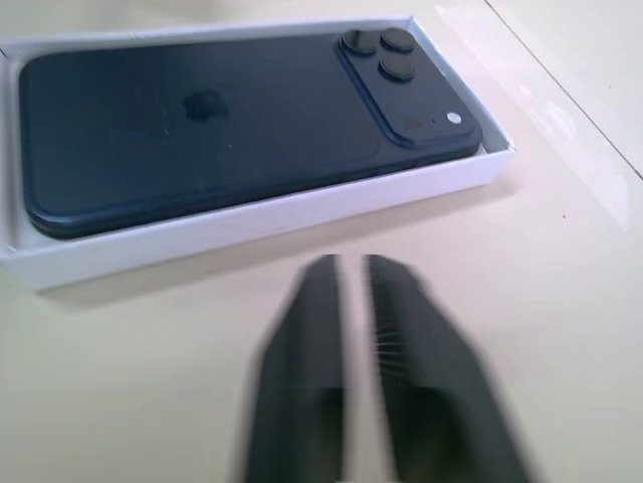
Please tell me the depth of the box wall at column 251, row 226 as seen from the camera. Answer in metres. Estimated at 0.134 m.
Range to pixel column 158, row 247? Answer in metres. Somewhere near 0.126 m.
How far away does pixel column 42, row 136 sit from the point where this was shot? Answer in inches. 4.9 in, roughly.
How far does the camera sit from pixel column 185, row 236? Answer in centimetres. About 12.9 cm from the camera.
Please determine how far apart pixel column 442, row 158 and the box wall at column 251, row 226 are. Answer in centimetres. Around 8.2 cm, point to point.
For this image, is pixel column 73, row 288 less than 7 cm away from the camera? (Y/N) N
